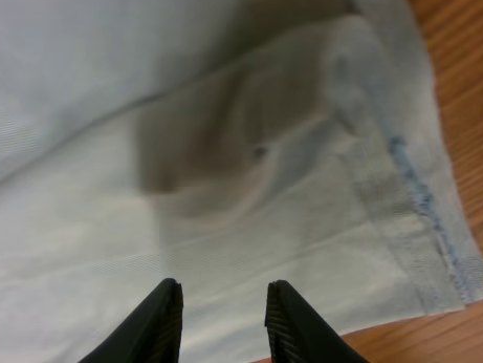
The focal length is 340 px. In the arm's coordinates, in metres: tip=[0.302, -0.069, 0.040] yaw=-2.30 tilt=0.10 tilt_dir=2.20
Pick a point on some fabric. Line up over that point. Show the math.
Fabric: pixel (262, 177)
Where the gripper would land: (226, 197)
Error right in the image ≈ 0.014 m
Error up in the image ≈ 0.010 m
Image right, in the arm's axes = (cos(yaw), sin(yaw)) = (cos(-2.30), sin(-2.30)) = (-0.666, -0.746)
Image up, in the arm's axes = (-sin(yaw), cos(yaw)) = (0.746, -0.666)
Move = error right × image right + error up × image up = 0.014 × (-0.666, -0.746) + 0.010 × (0.746, -0.666) = (-0.002, -0.017) m
Target = tip + move = (0.302, -0.069) + (-0.002, -0.017) = (0.300, -0.086) m
Distance to move = √((-0.002)² + (-0.017)²) = 0.017 m
Lined up before the move (within 0.02 m)? 0.017 < 0.02, so yes
